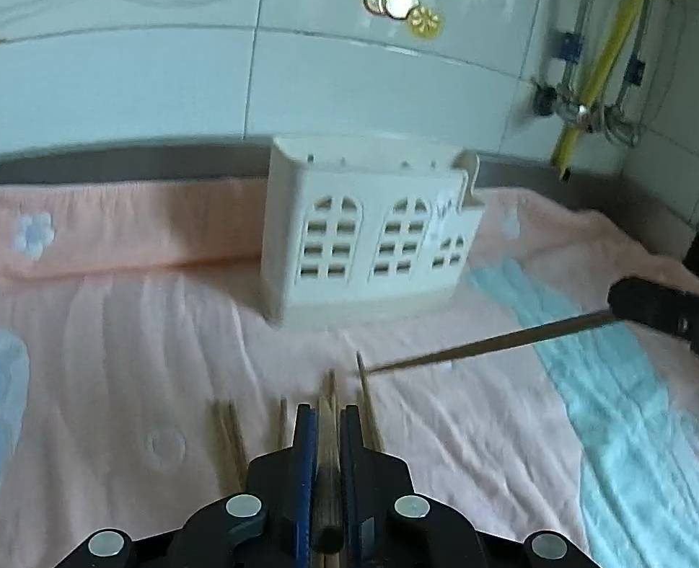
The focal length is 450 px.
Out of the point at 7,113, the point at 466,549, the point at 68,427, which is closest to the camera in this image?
the point at 466,549

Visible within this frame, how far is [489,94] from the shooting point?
49.6 cm

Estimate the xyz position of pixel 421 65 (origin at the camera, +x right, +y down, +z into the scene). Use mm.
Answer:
(81, -239, 442)

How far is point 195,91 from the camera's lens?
0.369m

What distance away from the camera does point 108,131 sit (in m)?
0.352

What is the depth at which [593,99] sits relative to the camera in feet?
1.742

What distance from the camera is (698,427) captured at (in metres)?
0.340

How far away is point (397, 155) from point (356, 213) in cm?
9.5

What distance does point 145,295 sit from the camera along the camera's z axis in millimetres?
358

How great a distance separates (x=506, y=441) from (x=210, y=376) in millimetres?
221

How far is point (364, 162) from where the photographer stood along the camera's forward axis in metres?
0.370

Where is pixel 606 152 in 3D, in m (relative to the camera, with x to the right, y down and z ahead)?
(0.430, -0.224, 0.631)

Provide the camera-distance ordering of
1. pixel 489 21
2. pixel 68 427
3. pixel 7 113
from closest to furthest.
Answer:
1. pixel 68 427
2. pixel 7 113
3. pixel 489 21

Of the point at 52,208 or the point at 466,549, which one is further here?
the point at 52,208

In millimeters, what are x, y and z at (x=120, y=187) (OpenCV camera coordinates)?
(-203, -89, 353)

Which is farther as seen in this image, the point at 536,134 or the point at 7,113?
the point at 536,134

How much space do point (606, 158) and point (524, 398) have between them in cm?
51.8

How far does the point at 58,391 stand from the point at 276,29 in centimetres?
35.8

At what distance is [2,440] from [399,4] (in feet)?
1.678

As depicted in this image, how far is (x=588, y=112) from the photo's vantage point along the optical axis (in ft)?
1.552

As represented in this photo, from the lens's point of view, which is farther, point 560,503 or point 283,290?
point 283,290

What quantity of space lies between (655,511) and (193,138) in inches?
20.57

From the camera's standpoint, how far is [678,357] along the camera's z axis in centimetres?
43.6
